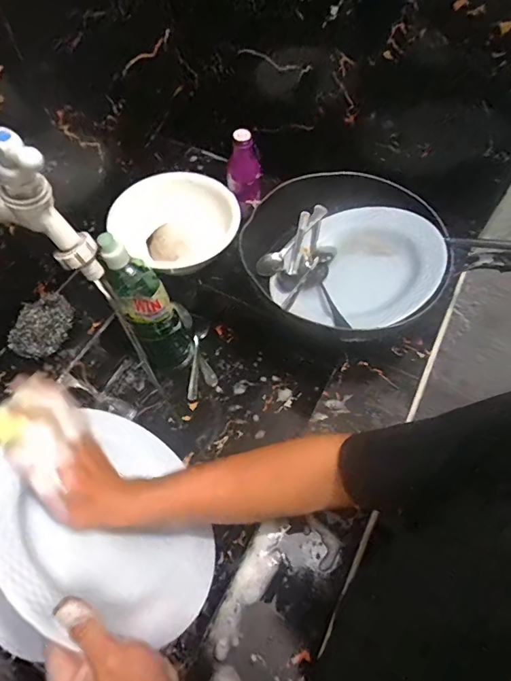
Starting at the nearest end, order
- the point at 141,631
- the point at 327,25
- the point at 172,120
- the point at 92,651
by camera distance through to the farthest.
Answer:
the point at 92,651 → the point at 141,631 → the point at 327,25 → the point at 172,120

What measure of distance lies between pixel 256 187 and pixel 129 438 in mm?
421

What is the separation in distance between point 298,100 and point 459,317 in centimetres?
51.1

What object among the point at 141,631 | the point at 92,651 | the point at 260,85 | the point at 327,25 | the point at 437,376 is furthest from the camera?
the point at 437,376

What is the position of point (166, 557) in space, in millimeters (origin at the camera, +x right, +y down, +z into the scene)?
(-96, 233, 458)

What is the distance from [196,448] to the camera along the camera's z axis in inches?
25.70

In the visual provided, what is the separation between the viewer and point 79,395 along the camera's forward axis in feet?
2.333

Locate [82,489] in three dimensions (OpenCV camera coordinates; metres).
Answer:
(-0.163, 0.141, 0.402)

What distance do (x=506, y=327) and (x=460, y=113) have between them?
0.406m

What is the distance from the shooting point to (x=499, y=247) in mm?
552

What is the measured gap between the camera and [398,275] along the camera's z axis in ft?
1.963

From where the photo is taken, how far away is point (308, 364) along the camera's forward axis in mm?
680

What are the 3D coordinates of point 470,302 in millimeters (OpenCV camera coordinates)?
(410, -72, 814)

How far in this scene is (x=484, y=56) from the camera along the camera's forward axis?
48.3cm

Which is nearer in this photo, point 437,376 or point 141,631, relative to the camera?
point 141,631

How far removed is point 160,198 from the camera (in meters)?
0.731

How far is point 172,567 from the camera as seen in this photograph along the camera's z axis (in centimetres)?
45.2

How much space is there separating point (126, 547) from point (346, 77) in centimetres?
65.3

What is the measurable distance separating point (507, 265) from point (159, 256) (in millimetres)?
505

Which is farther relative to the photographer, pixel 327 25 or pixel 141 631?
pixel 327 25

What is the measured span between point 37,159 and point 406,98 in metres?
0.545

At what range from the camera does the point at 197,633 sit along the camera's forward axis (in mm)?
514
